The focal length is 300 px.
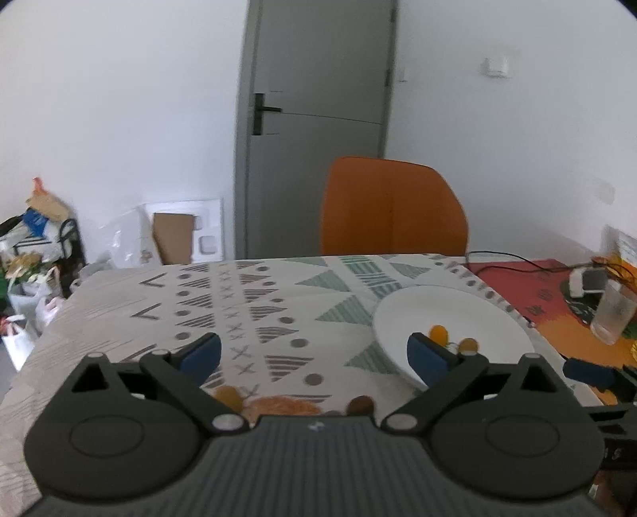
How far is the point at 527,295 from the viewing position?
473 millimetres

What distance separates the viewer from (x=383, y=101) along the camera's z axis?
1.544 metres

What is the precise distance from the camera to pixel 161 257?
150.0 cm

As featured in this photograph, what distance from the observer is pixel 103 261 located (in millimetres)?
1370

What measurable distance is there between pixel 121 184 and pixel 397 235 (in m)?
1.459

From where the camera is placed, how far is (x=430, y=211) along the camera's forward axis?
819 mm

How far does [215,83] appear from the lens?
126.8cm

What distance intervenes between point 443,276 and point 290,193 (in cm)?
128.8

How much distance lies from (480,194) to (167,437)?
1235 millimetres

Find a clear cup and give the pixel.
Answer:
(612,316)

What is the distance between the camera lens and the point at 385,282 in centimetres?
45.5

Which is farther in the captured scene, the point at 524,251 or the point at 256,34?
the point at 256,34

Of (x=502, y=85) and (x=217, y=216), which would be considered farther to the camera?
(x=217, y=216)

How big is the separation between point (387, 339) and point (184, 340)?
0.220 m

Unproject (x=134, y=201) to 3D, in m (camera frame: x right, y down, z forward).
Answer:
(-1.015, -0.363, 1.406)

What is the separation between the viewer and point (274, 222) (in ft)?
5.550

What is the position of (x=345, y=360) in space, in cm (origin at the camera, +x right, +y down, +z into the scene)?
(3.0, 9.8, 29.8)
